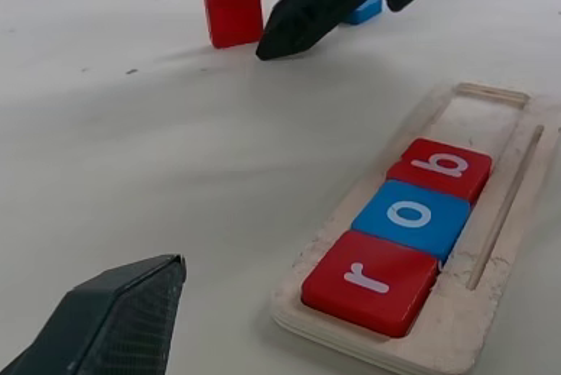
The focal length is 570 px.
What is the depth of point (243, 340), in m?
0.175
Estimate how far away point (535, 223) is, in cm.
21.9
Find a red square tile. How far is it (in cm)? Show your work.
Position in the image: (372, 283)
Edge pixels: (320, 263), (425, 301)
Apparent span = sqrt((425 - 320)^2 + (301 - 263)^2) = 112 px
True span: about 3.6 cm
Depth = focal length * true span / apparent span = 570 * 3.6 / 112 = 18.3 cm
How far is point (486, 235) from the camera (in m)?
0.202
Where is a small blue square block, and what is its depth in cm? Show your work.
Position in the image: (407, 215)
Edge pixels: (371, 201), (458, 232)
Apparent span = sqrt((458 - 371)^2 + (232 - 201)^2) = 92 px
True span: about 3.4 cm
Depth = focal length * true span / apparent span = 570 * 3.4 / 92 = 21.1 cm
